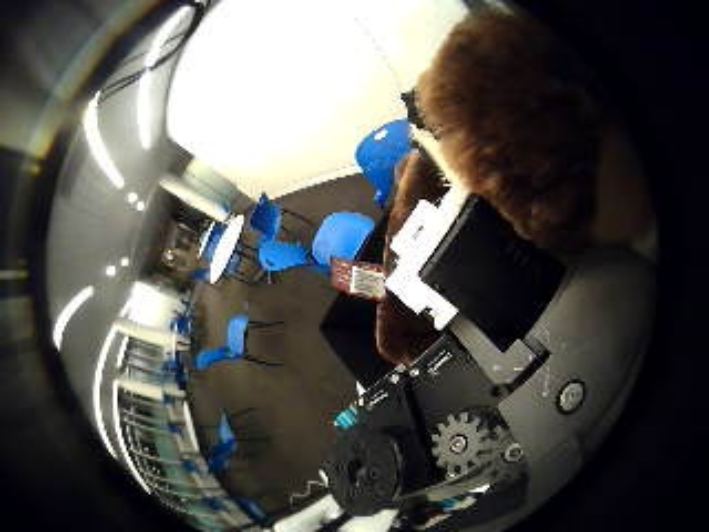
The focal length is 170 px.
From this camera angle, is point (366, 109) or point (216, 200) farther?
point (216, 200)

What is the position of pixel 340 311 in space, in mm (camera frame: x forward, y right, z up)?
(264, -20, -80)

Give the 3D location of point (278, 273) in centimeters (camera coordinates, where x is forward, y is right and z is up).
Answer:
(229.0, -108.2, -16.6)

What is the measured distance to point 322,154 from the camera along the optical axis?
2.181 meters

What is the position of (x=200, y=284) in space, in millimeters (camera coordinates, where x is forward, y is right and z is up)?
(4901, -5814, -861)

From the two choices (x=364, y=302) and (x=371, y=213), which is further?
(x=371, y=213)

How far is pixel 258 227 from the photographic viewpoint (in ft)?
4.935

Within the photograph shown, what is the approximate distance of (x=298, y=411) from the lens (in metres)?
1.298

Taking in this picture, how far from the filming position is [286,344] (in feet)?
5.592

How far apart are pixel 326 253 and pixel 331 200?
1.439 m

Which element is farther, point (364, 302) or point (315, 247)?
point (315, 247)

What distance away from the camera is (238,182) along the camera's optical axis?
10.687 feet

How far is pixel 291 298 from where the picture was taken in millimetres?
1944

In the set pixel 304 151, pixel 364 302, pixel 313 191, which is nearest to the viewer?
pixel 364 302

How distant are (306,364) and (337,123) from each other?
2.758 meters

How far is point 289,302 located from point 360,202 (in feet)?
4.974

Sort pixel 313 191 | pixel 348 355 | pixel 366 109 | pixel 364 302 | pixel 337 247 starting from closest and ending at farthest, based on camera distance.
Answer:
1. pixel 348 355
2. pixel 364 302
3. pixel 337 247
4. pixel 366 109
5. pixel 313 191

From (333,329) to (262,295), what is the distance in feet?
8.051

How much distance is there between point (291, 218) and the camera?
2.755m

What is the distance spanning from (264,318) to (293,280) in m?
0.714

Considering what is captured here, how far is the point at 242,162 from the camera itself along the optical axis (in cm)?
258.4

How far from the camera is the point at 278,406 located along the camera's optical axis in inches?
55.96

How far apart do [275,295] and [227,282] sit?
2.242 m
